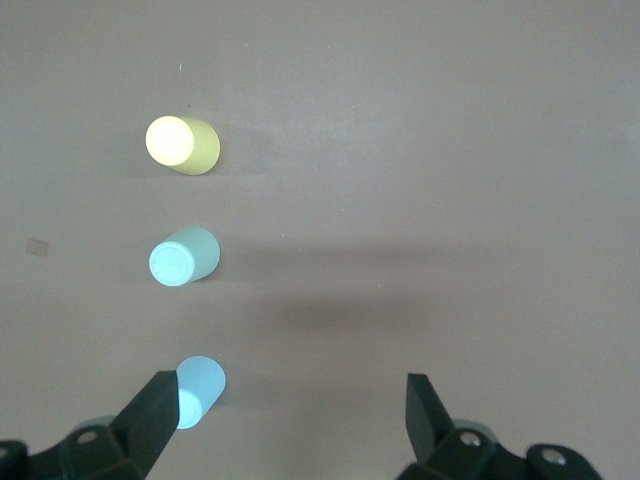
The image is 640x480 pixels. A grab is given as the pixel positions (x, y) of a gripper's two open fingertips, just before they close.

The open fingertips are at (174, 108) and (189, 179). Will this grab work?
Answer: Yes

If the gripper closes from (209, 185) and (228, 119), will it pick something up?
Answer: No

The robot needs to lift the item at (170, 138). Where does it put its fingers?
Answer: [[176, 177], [188, 110]]

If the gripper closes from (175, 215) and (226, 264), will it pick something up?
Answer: No

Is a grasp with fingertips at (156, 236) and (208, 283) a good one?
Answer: Yes

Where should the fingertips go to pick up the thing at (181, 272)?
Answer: [[167, 229], [200, 285]]

